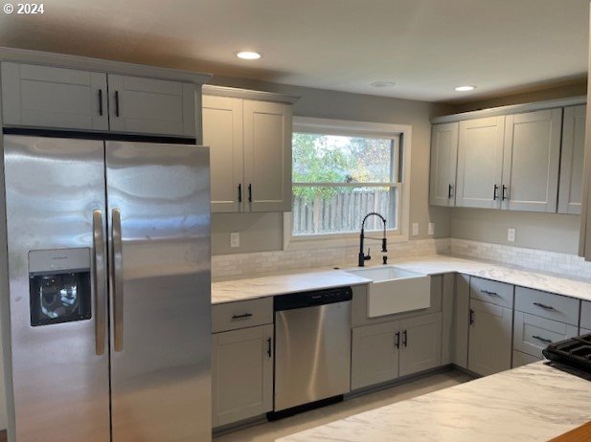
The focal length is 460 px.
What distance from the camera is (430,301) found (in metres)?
3.57

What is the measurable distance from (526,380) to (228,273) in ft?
7.34

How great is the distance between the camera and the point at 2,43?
8.05 feet

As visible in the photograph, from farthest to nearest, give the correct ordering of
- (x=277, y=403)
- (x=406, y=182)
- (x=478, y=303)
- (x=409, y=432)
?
1. (x=406, y=182)
2. (x=478, y=303)
3. (x=277, y=403)
4. (x=409, y=432)

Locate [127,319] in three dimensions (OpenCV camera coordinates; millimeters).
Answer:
(-827, 485, 2254)

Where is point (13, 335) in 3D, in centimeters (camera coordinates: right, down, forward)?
(-126, 51, 204)

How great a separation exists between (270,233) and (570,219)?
7.80ft

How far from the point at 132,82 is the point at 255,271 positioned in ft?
5.63

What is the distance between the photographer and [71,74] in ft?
7.14

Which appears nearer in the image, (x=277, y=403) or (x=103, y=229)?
(x=103, y=229)

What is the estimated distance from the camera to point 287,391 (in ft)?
9.95

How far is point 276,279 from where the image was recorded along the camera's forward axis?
3297 millimetres

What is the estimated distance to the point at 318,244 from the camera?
3.82m

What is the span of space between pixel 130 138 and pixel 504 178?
291 cm

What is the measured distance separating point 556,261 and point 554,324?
870mm

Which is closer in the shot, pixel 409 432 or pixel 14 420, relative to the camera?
pixel 409 432

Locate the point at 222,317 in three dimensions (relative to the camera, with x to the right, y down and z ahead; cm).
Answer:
(-44, 58, 274)

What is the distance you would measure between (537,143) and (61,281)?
3.38m

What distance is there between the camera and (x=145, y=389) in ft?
7.67

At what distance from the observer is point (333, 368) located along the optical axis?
126 inches

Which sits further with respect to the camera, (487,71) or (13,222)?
(487,71)

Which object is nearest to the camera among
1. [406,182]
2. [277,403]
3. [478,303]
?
[277,403]

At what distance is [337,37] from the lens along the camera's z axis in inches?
94.3
